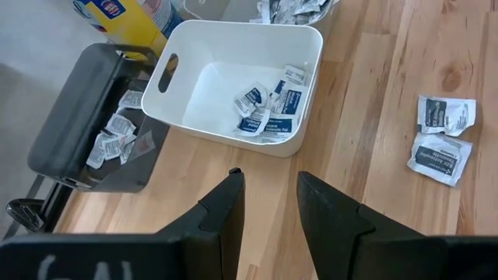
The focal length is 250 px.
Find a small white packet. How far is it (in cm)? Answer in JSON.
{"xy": [440, 152], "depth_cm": 26.6}
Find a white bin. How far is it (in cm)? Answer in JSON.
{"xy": [232, 54], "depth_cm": 35.9}
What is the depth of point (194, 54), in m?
0.363
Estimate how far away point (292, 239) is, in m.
0.283
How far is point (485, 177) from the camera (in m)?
0.251
